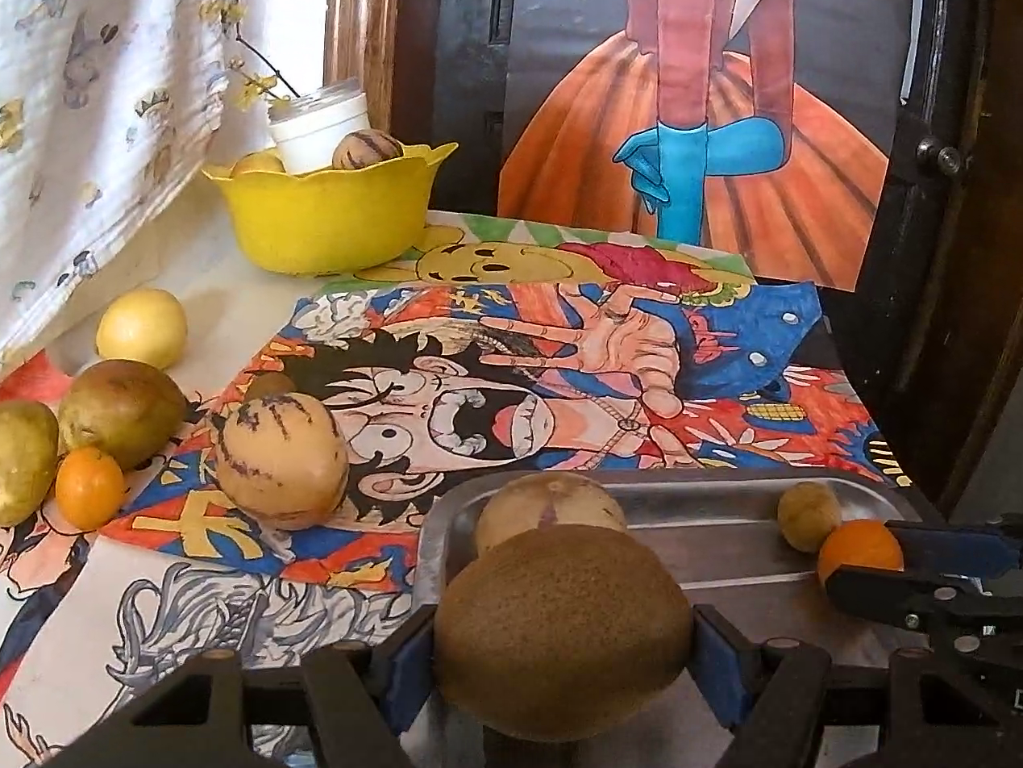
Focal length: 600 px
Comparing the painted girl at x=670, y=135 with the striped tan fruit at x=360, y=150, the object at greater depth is the painted girl.
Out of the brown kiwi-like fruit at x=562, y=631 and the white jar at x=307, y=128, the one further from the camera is the white jar.
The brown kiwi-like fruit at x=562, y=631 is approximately five centimetres in width.
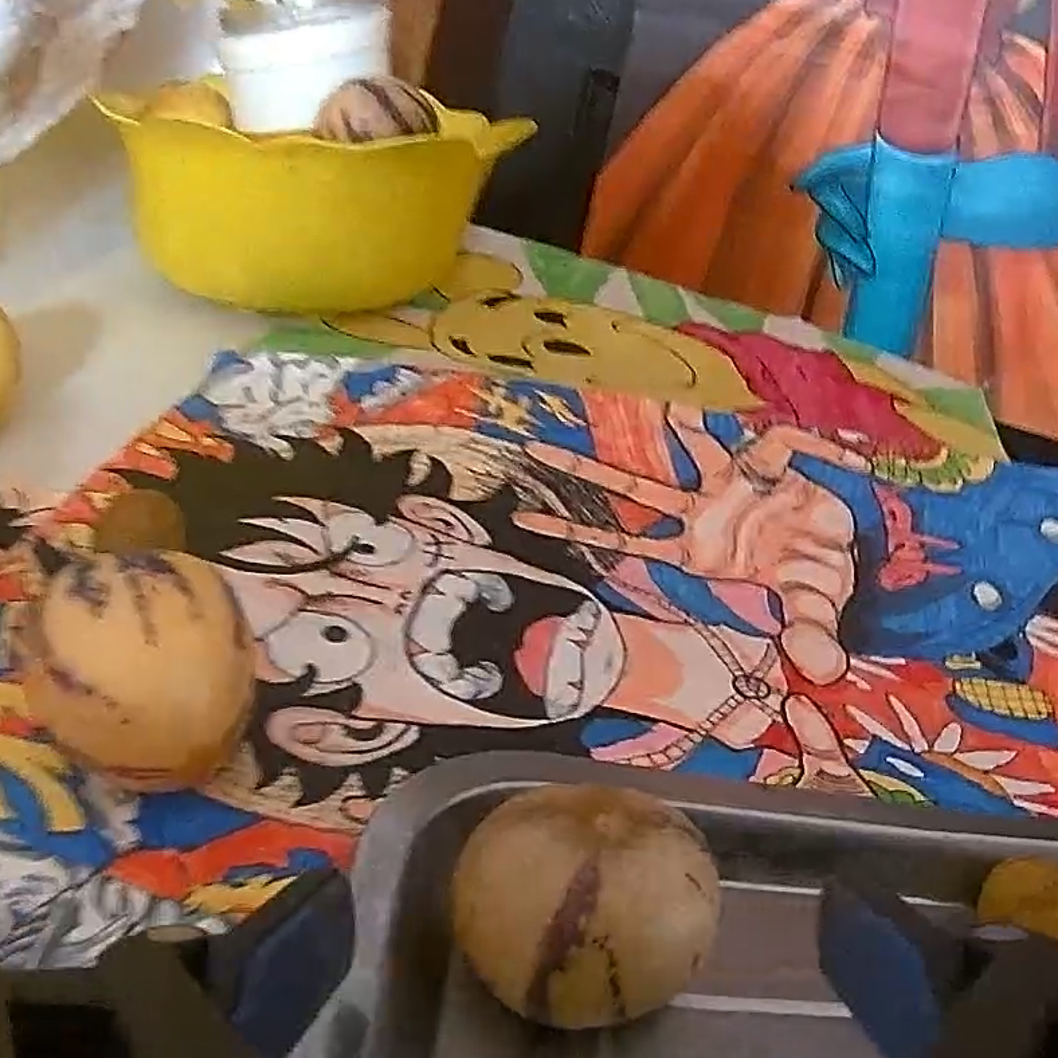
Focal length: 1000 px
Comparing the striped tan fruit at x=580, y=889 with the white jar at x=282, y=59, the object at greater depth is the white jar.
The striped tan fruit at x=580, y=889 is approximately five centimetres in width.
